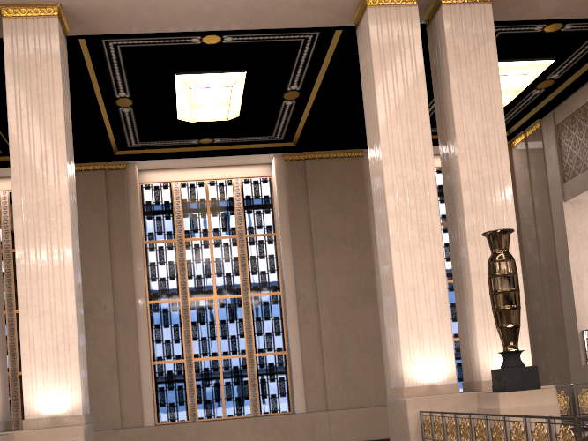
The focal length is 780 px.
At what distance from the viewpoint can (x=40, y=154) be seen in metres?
9.89

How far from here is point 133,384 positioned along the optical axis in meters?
15.9

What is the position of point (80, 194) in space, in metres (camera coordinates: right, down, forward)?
(-4.53, -0.54, 16.59)

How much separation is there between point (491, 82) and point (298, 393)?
8109 millimetres

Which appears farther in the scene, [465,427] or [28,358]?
[28,358]

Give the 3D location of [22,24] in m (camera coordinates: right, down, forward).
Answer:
(-3.48, -2.48, 10.25)

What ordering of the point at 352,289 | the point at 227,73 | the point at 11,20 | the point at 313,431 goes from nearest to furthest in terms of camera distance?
1. the point at 11,20
2. the point at 227,73
3. the point at 313,431
4. the point at 352,289

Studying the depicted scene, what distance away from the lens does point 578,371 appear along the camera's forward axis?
50.2 feet

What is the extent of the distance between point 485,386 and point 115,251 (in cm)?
916

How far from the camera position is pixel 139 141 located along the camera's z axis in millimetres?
16179

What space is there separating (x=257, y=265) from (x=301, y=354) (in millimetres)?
2304

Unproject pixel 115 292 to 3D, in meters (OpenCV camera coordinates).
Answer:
(-3.78, 1.51, 16.25)

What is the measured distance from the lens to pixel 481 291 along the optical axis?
33.6ft

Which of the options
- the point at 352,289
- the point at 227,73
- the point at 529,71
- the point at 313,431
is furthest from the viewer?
the point at 352,289

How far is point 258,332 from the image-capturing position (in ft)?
56.0

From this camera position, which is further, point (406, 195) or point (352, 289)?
point (352, 289)

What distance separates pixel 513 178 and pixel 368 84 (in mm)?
8008

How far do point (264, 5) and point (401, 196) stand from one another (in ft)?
10.4

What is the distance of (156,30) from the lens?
11309 millimetres

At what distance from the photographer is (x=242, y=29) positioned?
455 inches

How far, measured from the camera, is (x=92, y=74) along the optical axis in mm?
12799

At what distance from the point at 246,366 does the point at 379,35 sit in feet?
27.9
